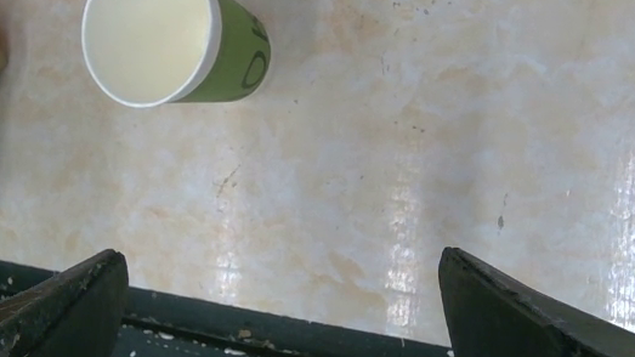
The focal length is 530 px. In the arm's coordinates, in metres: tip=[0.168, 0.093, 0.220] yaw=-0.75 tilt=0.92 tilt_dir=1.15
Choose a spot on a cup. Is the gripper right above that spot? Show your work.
Cup: at (176, 46)
Going straight down, the gripper lands at: (414, 211)
Gap right in the picture ≈ -0.141 m
Gap up in the picture ≈ 0.104 m
Picture right, in the arm's axes = (cos(yaw), sin(yaw)) = (cos(-0.75), sin(-0.75)) = (0.732, -0.682)
Picture up, in the arm's axes = (-sin(yaw), cos(yaw)) = (0.682, 0.732)
Move = gap right × picture right + gap up × picture up = -0.141 × (0.732, -0.682) + 0.104 × (0.682, 0.732) = (-0.032, 0.172) m
Target = tip + move = (0.168, 0.093) + (-0.032, 0.172) = (0.136, 0.265) m
Length of the move = √((-0.032)² + 0.172²) = 0.175 m
Lined up (within 0.02 m)? 0.175 ≥ 0.02, so no
